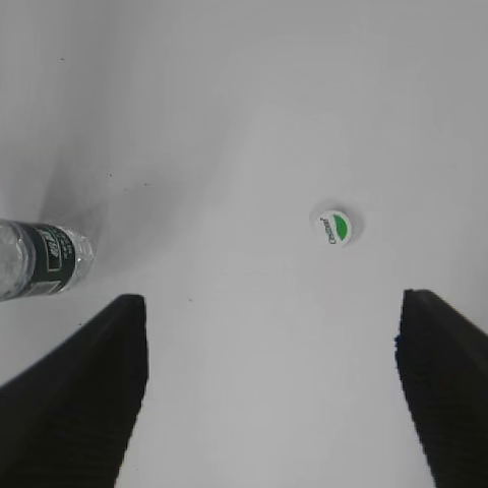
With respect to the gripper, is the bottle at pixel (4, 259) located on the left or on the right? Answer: left
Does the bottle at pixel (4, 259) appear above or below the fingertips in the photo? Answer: above
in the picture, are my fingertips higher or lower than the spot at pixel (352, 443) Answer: higher
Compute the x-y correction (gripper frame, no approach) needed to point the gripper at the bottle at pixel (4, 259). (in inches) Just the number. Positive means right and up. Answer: [-6.9, -3.4]
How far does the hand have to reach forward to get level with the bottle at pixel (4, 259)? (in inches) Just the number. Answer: 7.9
